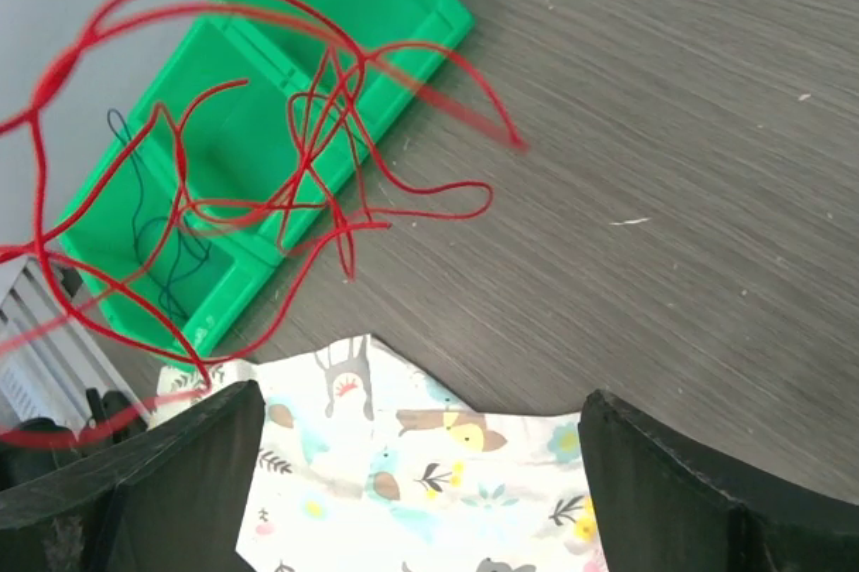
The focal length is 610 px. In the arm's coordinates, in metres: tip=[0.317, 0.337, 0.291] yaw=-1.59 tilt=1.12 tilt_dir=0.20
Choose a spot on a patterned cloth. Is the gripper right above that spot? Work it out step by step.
Patterned cloth: pixel (433, 503)
Going straight down, the gripper lands at: (602, 430)
Gap right in the image ≈ -0.106 m
Gap up in the image ≈ -0.047 m
Image right, in the arm's axes = (cos(yaw), sin(yaw)) = (cos(-1.59), sin(-1.59)) = (-0.019, -1.000)
Image up, in the arm's axes = (-sin(yaw), cos(yaw)) = (1.000, -0.019)
Move = gap right × image right + gap up × image up = -0.106 × (-0.019, -1.000) + (-0.047) × (1.000, -0.019) = (-0.045, 0.107) m
Goal = tip + move = (0.317, 0.337) + (-0.045, 0.107) = (0.272, 0.444) m
Distance to move = √((-0.045)² + 0.107²) = 0.116 m
Lined up (within 0.02 m)? 0.116 ≥ 0.02, so no
